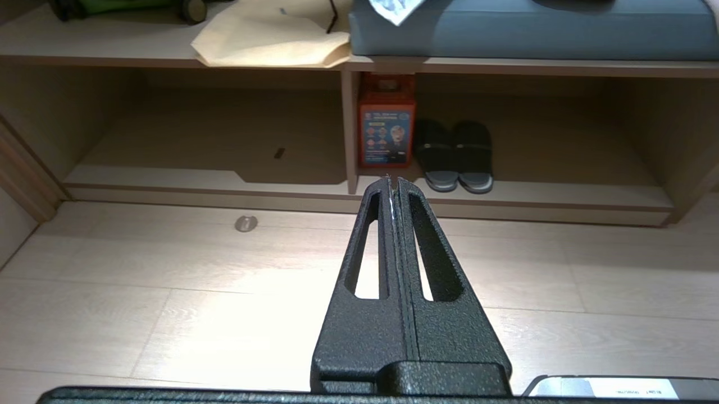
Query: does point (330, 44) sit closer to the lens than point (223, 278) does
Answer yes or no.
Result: Yes.
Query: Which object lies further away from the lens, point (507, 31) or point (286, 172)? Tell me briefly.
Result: point (286, 172)
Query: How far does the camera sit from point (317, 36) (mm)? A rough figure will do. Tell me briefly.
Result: 715 millimeters from the camera.
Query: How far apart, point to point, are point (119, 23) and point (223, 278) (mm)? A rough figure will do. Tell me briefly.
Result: About 622 millimeters, straight-line.
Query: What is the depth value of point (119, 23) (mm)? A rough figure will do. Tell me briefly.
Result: Maybe 811 millimeters.
